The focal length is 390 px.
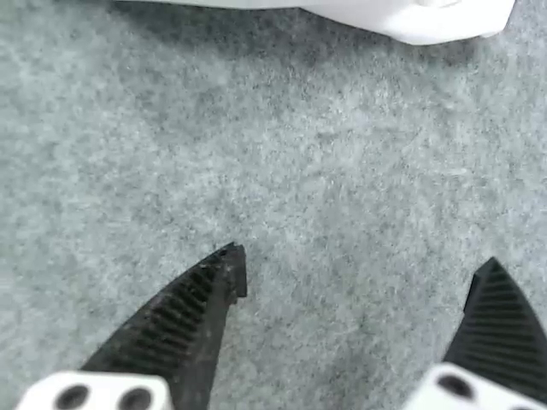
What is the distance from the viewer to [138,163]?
132mm

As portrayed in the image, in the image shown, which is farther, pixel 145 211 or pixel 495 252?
pixel 495 252

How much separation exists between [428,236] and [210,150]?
4.04 inches

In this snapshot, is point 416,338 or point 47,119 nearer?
point 47,119

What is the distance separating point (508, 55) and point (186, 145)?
0.151m

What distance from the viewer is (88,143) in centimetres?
12.7

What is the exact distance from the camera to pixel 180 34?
13.7cm

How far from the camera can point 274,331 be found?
0.482 feet

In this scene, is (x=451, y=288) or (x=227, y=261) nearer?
(x=227, y=261)

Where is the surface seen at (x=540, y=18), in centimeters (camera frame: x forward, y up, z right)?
(18.2, 8.6, 12.8)

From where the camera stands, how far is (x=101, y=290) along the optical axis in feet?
0.424

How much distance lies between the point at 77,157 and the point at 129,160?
0.052ft

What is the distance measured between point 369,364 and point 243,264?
3.11 inches

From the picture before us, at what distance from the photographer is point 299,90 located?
153 mm

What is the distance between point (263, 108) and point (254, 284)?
67 mm

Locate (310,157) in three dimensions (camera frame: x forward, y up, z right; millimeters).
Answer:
(152, 16, 16)

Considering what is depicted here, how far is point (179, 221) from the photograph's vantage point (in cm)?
13.7

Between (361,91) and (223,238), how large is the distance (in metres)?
0.083

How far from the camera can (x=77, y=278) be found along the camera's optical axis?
5.00 inches

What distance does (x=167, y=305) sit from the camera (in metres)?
0.099

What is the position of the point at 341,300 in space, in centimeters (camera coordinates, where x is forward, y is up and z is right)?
(15.9, -4.1, 3.0)

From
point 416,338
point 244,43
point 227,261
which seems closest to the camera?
point 227,261

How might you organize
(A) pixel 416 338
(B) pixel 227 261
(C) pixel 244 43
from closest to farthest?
(B) pixel 227 261 < (C) pixel 244 43 < (A) pixel 416 338
